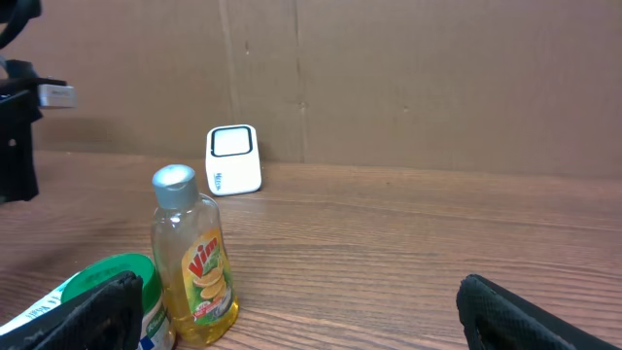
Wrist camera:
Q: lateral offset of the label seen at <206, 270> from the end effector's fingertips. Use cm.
Roughly 9 centimetres left for the label seen at <206, 270>.
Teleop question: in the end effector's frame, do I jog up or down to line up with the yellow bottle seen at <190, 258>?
To aim directly at the yellow bottle seen at <190, 258>, the end effector must shift, in its own frame, down.
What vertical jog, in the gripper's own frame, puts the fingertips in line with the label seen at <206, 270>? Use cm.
For the arm to point straight at the label seen at <206, 270>, its up/down shift in gripper coordinates is 11 centimetres down.
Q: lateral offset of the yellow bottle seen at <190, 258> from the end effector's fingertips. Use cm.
Roughly 9 centimetres left for the yellow bottle seen at <190, 258>.
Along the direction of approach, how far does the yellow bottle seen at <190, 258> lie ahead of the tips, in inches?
Roughly 5 inches.
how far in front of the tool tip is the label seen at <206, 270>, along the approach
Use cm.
13 centimetres in the pointing direction.
